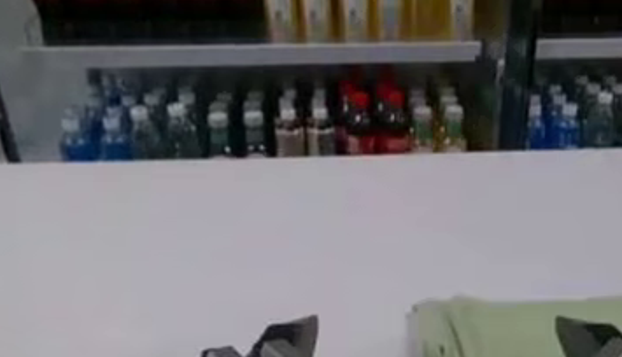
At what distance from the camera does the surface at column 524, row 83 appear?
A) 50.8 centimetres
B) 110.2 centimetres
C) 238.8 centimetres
B) 110.2 centimetres
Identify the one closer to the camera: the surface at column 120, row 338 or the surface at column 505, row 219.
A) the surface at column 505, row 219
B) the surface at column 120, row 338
B) the surface at column 120, row 338
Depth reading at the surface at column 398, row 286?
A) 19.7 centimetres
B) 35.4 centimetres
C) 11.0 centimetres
B) 35.4 centimetres
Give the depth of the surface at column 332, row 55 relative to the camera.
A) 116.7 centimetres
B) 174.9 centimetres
A) 116.7 centimetres
